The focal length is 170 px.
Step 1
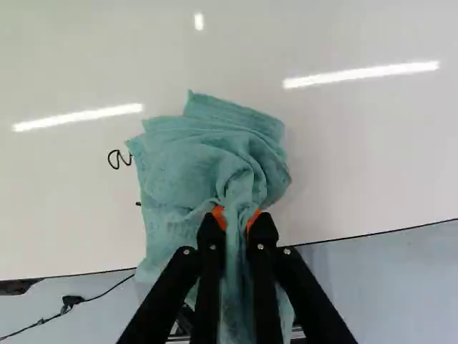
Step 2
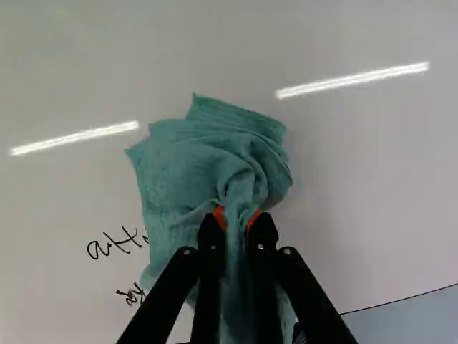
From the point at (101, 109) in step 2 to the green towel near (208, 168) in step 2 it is 18 cm.
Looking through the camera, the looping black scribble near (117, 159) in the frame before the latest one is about 21 cm away.
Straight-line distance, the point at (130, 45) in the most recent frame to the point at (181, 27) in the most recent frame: 7 cm.
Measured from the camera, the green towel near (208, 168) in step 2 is 15 cm away.
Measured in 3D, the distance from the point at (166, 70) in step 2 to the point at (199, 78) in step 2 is 4 cm.
